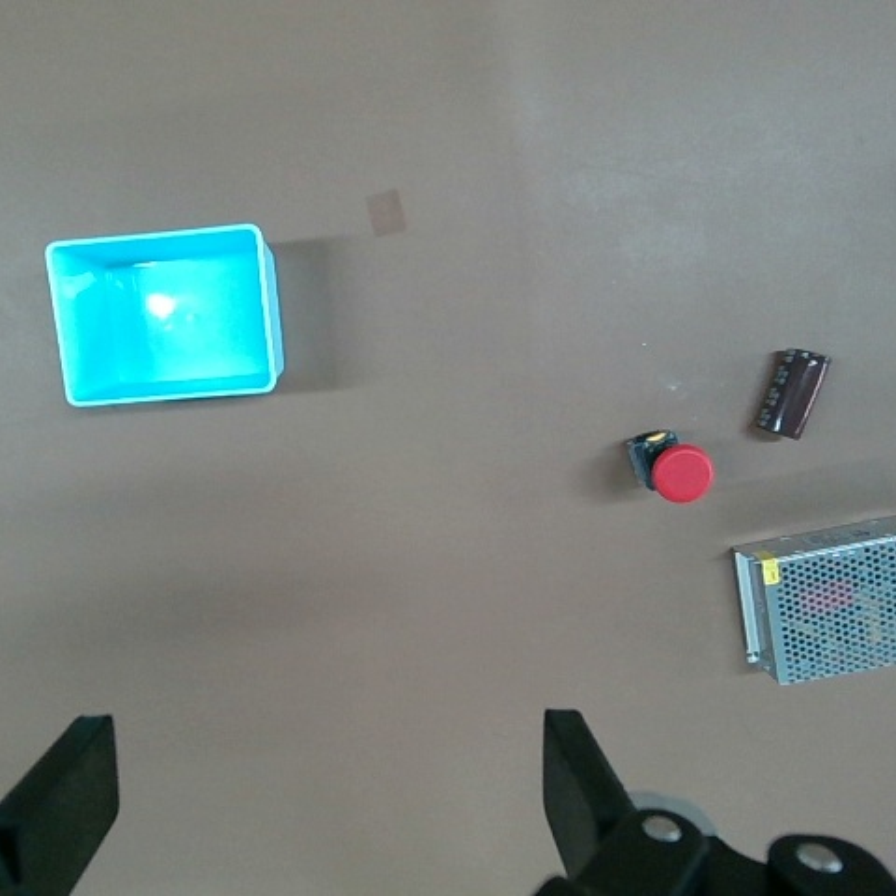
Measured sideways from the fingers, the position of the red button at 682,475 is 207 mm right.
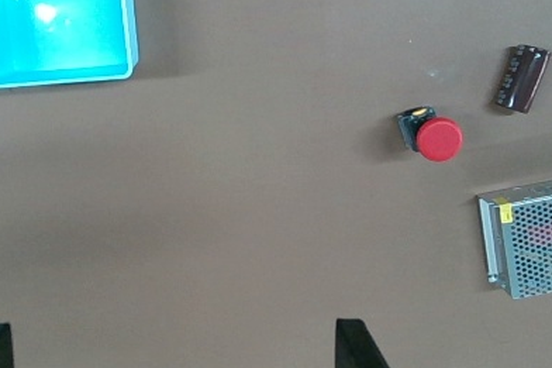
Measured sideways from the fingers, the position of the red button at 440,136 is 207 mm right.
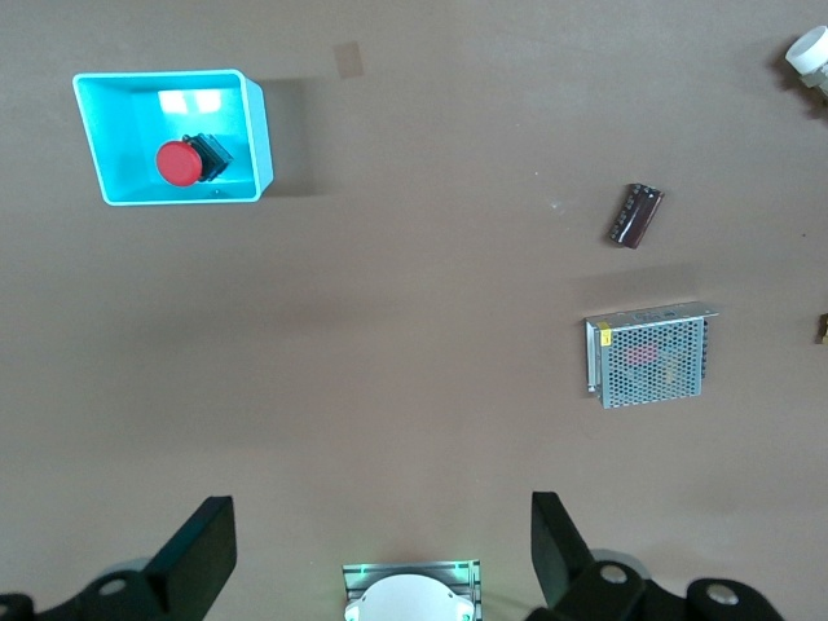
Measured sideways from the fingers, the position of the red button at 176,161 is 197 mm left.
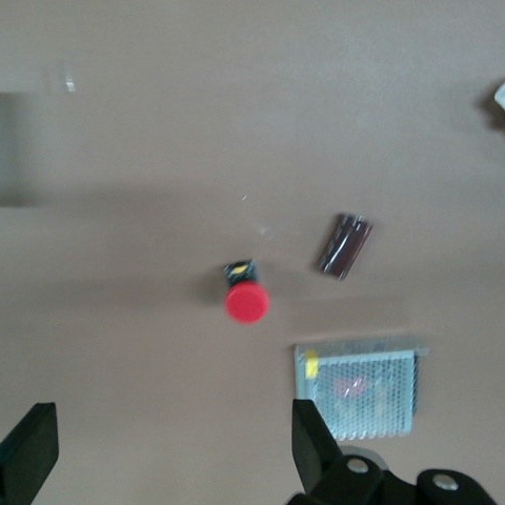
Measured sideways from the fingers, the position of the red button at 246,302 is 49 mm right.
